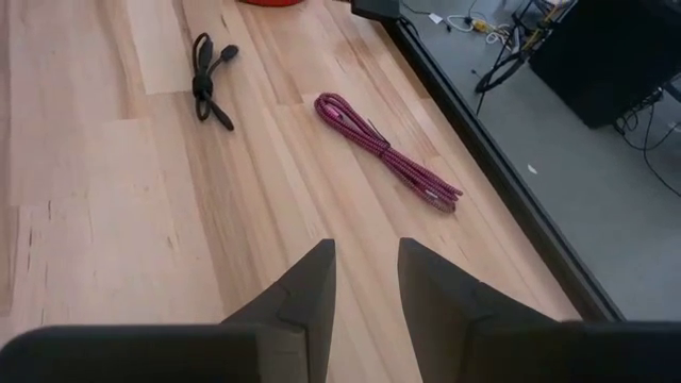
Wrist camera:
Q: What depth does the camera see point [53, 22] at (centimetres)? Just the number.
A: 31.5
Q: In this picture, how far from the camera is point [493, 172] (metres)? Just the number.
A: 0.351
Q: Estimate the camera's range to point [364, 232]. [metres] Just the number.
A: 0.285
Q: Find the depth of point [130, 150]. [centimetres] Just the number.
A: 26.9
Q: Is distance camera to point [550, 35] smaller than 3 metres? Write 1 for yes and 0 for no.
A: 1
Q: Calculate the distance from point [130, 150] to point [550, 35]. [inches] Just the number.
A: 97.6
